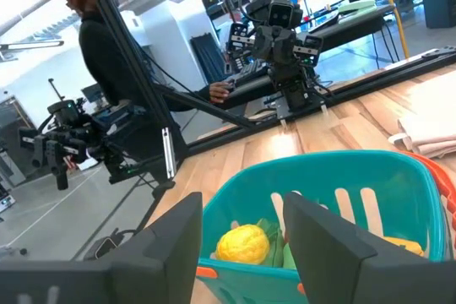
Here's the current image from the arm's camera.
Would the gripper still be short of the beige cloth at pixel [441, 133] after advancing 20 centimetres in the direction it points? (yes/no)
yes
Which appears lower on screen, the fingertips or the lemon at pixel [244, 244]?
the lemon at pixel [244, 244]
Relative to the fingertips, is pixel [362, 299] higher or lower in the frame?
lower
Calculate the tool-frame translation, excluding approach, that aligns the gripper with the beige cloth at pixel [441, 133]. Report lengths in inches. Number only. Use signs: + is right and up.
11.5, -1.9
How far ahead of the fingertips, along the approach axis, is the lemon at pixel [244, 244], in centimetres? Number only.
12.6
